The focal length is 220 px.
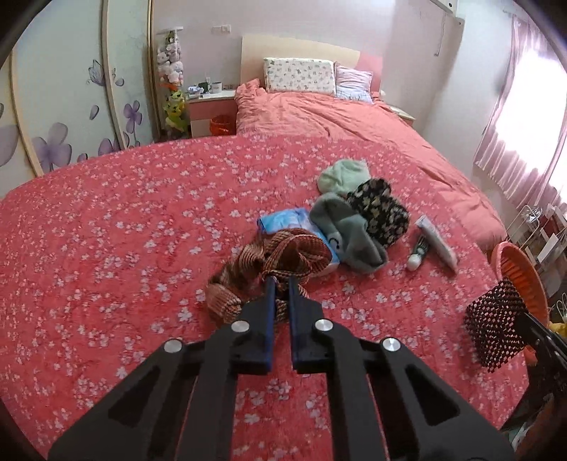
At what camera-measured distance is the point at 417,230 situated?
9.99 inches

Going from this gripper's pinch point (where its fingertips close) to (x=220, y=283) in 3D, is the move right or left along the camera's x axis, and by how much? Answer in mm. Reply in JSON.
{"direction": "left", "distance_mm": 44}

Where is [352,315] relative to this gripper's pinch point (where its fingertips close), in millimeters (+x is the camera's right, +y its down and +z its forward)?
(60, 37, 41)

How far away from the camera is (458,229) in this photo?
0.269m

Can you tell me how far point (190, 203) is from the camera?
24.2cm

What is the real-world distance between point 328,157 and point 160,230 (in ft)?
0.923

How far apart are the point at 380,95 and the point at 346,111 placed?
3.000 ft

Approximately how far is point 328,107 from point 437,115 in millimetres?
2045

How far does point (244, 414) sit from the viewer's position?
110 millimetres

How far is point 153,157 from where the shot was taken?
0.309 meters

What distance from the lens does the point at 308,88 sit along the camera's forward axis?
160.3 centimetres

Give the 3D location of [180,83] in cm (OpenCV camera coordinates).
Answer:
(-91.1, -133.2, 145.0)

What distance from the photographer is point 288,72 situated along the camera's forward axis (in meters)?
1.514

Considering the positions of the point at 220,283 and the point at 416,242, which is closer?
the point at 220,283

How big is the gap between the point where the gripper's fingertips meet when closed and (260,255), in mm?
24

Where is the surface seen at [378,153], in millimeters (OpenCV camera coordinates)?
(196, -161, 396)

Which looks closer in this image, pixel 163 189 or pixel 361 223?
pixel 361 223

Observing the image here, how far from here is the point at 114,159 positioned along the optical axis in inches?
12.05

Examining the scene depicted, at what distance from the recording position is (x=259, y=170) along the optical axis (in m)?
0.301

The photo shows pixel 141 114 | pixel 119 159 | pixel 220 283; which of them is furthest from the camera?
pixel 141 114

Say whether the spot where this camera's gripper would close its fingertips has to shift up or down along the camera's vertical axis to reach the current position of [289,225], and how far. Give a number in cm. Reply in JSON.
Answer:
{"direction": "up", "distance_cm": 4.1}

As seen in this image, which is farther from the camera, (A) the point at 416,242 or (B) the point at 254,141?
(B) the point at 254,141

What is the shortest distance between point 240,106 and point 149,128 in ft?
3.259

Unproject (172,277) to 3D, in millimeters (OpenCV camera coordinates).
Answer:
(-100, 41, 177)

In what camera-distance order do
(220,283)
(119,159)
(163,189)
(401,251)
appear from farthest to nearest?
(119,159), (163,189), (401,251), (220,283)

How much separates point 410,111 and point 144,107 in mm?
3070

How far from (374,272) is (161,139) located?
2.268 metres
